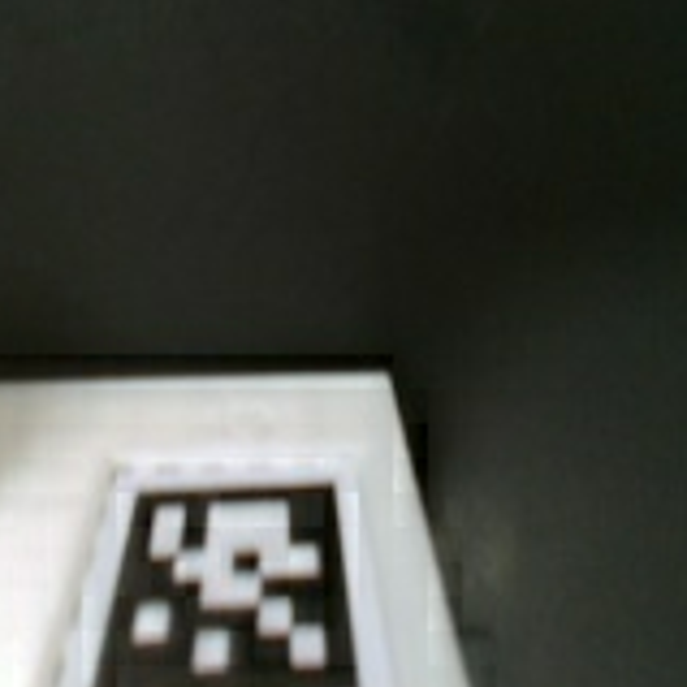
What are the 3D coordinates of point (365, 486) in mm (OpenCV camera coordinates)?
(2, 8, 71)

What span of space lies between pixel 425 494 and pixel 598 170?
3.2 centimetres

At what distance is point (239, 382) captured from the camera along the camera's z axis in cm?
8.5

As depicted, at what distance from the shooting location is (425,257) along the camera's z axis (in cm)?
8.7

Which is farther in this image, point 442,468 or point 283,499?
point 442,468

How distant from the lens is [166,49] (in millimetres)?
78

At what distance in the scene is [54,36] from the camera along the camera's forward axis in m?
0.076

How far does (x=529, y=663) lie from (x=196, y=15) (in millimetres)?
68

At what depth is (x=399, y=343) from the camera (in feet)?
0.291

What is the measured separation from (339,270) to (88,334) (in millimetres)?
32

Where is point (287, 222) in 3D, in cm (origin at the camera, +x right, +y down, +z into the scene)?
(-0.7, -0.8, 8.4)

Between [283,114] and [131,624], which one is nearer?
[131,624]

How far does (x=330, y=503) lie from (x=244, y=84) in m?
0.030

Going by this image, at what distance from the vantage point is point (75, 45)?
76 millimetres

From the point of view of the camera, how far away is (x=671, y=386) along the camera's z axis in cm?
9.5

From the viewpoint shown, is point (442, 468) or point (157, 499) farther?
point (442, 468)

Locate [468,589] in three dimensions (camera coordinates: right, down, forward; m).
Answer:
(0.017, 0.019, 0.097)

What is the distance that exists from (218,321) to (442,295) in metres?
0.029

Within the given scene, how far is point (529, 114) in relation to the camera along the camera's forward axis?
3.35 inches

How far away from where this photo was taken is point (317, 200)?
0.084 meters

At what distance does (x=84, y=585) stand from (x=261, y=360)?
0.032 meters
